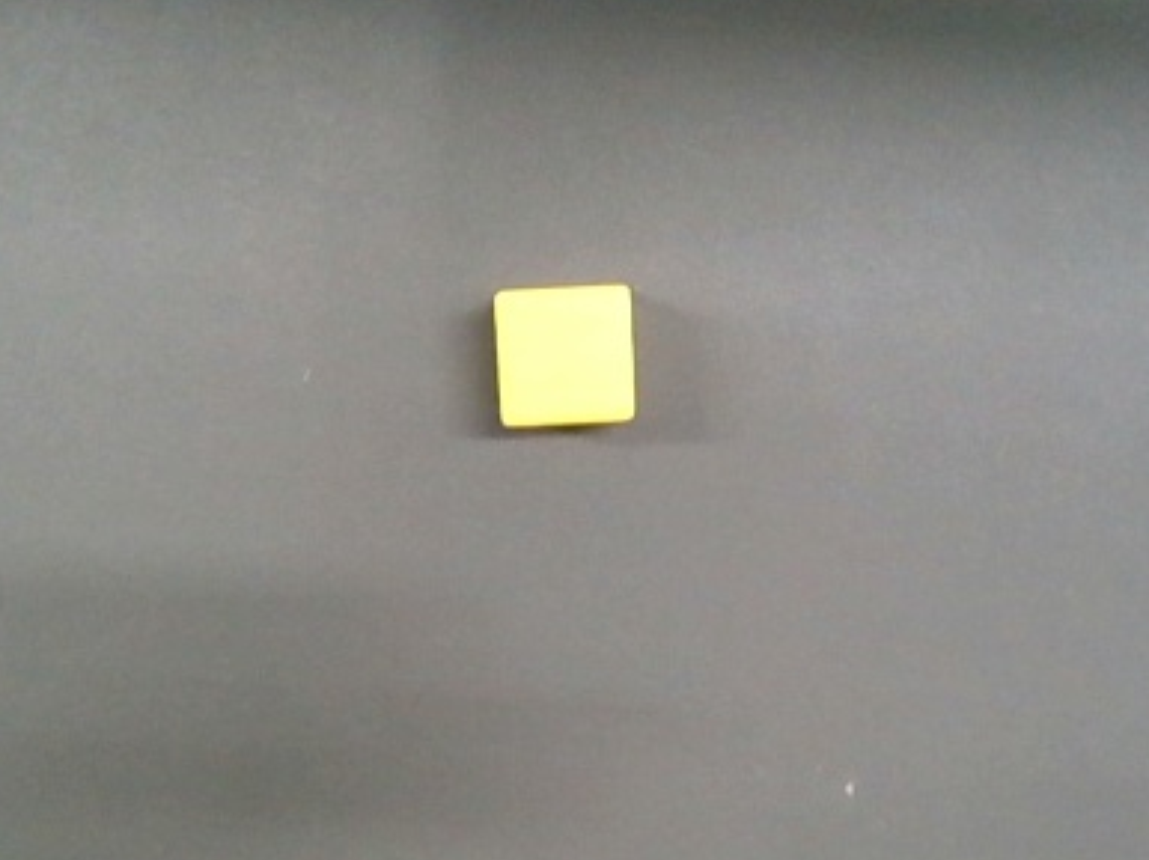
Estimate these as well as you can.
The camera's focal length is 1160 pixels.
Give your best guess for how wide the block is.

~5.3 centimetres

